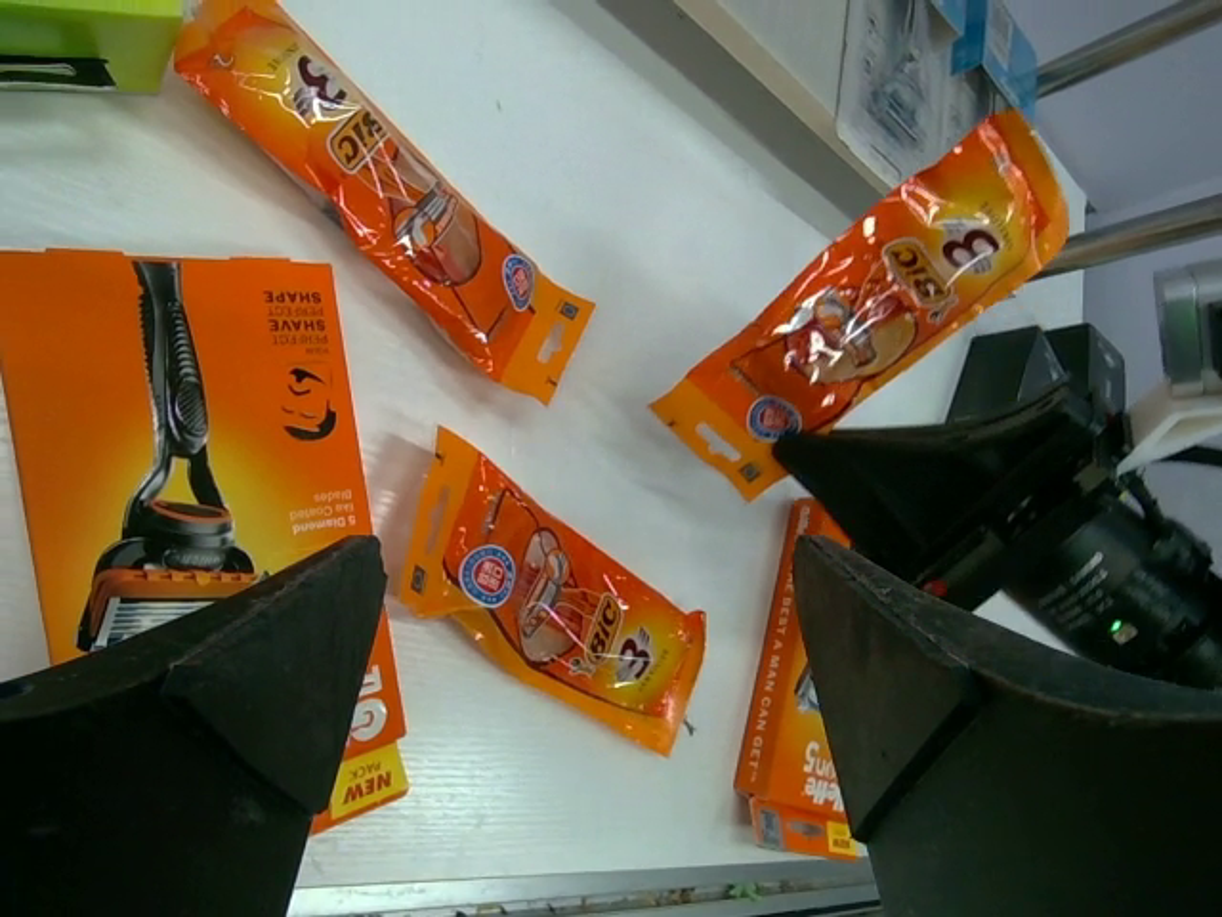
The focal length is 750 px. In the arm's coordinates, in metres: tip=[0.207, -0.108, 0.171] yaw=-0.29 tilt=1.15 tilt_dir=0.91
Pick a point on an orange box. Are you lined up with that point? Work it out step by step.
Orange box: pixel (787, 782)
Where the gripper would land if lowered vertically: (318, 559)
Error right in the picture ≈ 0.252 m
Error up in the picture ≈ -0.123 m
Picture right, in the arm's axes = (cos(yaw), sin(yaw)) = (cos(-0.29), sin(-0.29)) = (0.958, -0.286)
Picture up, in the arm's axes = (-sin(yaw), cos(yaw)) = (0.286, 0.958)
Move = error right × picture right + error up × picture up = 0.252 × (0.958, -0.286) + (-0.123) × (0.286, 0.958) = (0.206, -0.190) m
New position = tip + move = (0.207, -0.108) + (0.206, -0.190) = (0.413, -0.298) m
Length of the move = √(0.206² + (-0.190)²) = 0.280 m
Lined up (within 0.02 m)? 0.280 ≥ 0.02, so no
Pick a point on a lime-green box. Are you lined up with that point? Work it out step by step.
Lime-green box: pixel (121, 37)
Where the gripper would land if lowered vertically: (318, 559)
Error right in the picture ≈ -0.077 m
Error up in the picture ≈ 0.151 m
Picture right, in the arm's axes = (cos(yaw), sin(yaw)) = (cos(-0.29), sin(-0.29)) = (0.958, -0.286)
Picture up, in the arm's axes = (-sin(yaw), cos(yaw)) = (0.286, 0.958)
Move = error right × picture right + error up × picture up = -0.077 × (0.958, -0.286) + 0.151 × (0.286, 0.958) = (-0.031, 0.167) m
New position = tip + move = (0.207, -0.108) + (-0.031, 0.167) = (0.176, 0.059) m
Length of the move = √((-0.031)² + 0.167²) = 0.170 m
Lined up (within 0.02 m)? 0.170 ≥ 0.02, so no
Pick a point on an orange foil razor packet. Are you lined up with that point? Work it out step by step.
Orange foil razor packet: pixel (545, 602)
Where the gripper would land if lowered vertically: (318, 559)
Error right in the picture ≈ 0.094 m
Error up in the picture ≈ -0.019 m
Picture right, in the arm's axes = (cos(yaw), sin(yaw)) = (cos(-0.29), sin(-0.29)) = (0.958, -0.286)
Picture up, in the arm's axes = (-sin(yaw), cos(yaw)) = (0.286, 0.958)
Move = error right × picture right + error up × picture up = 0.094 × (0.958, -0.286) + (-0.019) × (0.286, 0.958) = (0.085, -0.045) m
New position = tip + move = (0.207, -0.108) + (0.085, -0.045) = (0.292, -0.153) m
Length of the move = √(0.085² + (-0.045)²) = 0.096 m
Lined up (within 0.02 m)? 0.096 ≥ 0.02, so no
